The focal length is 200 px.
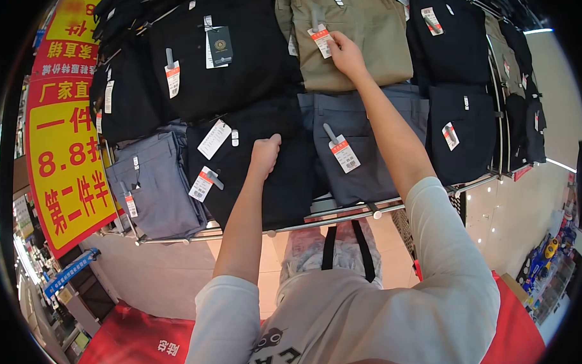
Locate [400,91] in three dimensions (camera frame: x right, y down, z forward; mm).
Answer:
(308, -255, 447)

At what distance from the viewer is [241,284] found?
23.7 cm

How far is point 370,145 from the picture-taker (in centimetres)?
46.4

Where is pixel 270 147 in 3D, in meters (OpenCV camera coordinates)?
(-0.046, -0.080, 0.448)

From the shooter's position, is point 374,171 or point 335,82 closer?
point 335,82

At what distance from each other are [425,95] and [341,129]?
276 mm

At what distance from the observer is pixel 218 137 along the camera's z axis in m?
0.477

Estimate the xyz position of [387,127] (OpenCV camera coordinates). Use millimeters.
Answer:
(175, -99, 318)

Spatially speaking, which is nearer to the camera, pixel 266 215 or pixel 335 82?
pixel 335 82

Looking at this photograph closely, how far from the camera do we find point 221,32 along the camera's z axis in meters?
0.331

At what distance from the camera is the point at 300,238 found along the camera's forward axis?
2.427 feet

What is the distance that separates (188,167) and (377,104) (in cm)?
48.5

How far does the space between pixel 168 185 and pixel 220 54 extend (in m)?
0.387

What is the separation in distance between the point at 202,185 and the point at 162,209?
189 mm

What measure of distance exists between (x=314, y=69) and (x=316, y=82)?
0.130 ft

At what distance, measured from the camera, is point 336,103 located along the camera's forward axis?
458 millimetres

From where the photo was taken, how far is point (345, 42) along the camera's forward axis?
1.139ft

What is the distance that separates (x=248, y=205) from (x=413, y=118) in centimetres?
47.7

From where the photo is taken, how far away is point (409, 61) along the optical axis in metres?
0.379

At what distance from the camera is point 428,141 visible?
0.463 m
